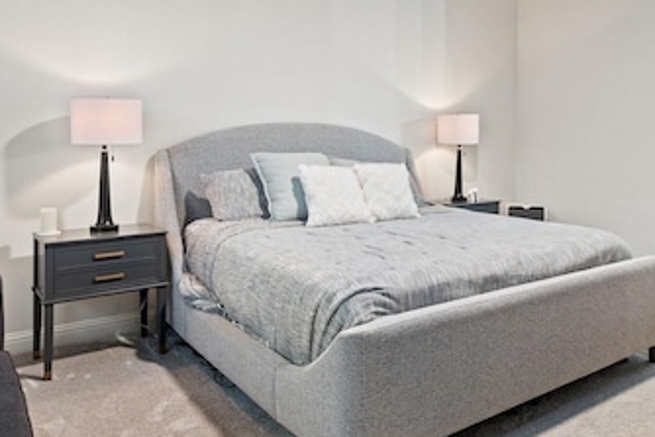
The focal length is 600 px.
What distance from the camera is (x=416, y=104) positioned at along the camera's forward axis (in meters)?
4.80

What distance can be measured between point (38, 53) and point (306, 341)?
7.42 ft

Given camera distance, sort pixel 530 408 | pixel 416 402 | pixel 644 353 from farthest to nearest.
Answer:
pixel 644 353 > pixel 530 408 > pixel 416 402

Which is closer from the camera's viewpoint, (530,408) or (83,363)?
(530,408)

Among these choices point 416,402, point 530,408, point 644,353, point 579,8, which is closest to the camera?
point 416,402

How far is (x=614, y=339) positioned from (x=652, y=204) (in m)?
2.06

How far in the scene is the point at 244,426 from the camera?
2.58m

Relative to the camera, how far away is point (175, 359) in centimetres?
334

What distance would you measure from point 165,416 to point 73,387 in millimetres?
599

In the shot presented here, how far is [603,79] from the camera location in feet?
15.0

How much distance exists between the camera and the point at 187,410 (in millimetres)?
2748

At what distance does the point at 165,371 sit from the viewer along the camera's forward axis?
319 centimetres

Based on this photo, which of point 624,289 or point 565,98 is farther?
point 565,98

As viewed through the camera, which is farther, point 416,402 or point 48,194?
point 48,194

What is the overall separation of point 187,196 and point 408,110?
1.99m

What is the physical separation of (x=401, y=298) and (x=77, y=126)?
76.6 inches

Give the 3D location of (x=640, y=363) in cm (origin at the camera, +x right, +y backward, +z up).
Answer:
(162, -303, -74)

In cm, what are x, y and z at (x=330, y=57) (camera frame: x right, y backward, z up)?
(3, -430, 118)

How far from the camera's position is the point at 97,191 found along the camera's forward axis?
3597mm

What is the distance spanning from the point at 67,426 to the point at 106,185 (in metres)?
1.23

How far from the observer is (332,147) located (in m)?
4.23

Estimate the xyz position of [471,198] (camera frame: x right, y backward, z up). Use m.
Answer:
(1.21, -4.89, 0.17)

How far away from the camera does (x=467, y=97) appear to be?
5.08 m
